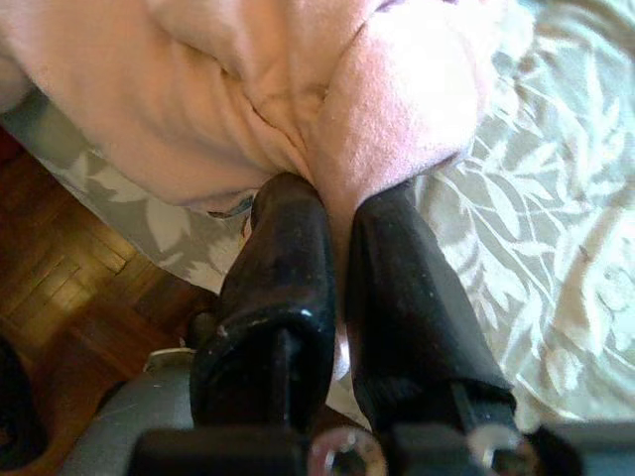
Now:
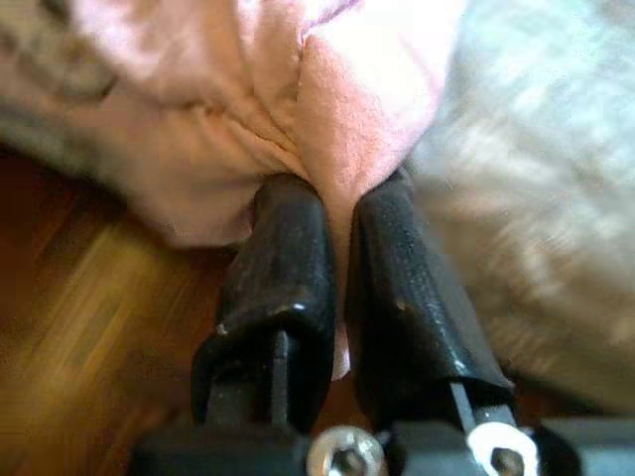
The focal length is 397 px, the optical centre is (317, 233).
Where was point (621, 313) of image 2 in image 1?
out of view
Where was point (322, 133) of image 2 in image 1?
moved
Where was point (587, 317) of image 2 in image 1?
out of view
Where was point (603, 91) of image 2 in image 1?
out of view
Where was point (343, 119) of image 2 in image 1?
moved
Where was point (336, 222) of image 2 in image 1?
moved
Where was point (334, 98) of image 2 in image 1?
moved
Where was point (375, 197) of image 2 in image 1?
on the gripper
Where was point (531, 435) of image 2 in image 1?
on the gripper
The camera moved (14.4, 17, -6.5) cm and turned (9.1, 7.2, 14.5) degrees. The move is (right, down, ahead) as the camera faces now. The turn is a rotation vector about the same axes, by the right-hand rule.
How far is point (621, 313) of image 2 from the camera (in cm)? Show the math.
Match in image 1: out of view, so can't triangulate
Estimated depth ≈ 28.3 cm
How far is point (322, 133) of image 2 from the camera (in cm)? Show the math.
Match in image 1: it moved, so can't triangulate
Estimated depth ≈ 7.1 cm
